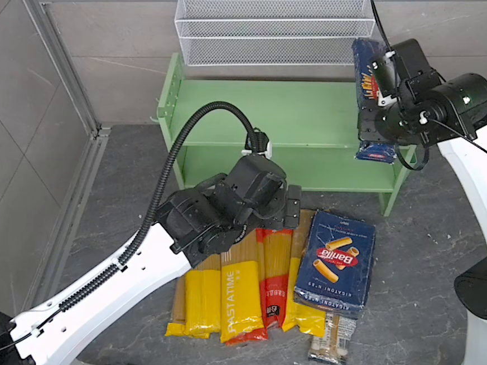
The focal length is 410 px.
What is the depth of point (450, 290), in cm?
90.8
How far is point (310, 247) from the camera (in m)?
0.873
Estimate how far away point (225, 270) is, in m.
0.894
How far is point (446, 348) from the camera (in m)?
0.835
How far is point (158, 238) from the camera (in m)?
0.456
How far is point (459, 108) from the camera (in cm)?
45.7
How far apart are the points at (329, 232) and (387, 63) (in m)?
0.472
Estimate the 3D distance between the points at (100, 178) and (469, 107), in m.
0.951
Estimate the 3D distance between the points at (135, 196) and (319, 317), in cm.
56.1
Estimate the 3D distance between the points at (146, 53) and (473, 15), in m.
0.829
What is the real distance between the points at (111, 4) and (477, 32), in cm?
91.1
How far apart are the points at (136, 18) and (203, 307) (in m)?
0.699
